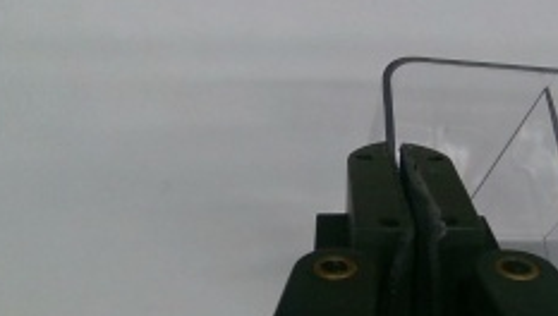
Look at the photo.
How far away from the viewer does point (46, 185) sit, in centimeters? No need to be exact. About 22 centimeters from the camera.
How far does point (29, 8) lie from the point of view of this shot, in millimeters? Point (29, 8) sits about 247 millimeters away.
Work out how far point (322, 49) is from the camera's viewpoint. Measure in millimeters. It's about 241 millimeters away.
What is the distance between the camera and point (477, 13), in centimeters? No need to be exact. Around 25 centimeters.
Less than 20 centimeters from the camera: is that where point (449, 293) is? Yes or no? Yes.
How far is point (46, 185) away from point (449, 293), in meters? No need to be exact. Approximately 0.18 meters.
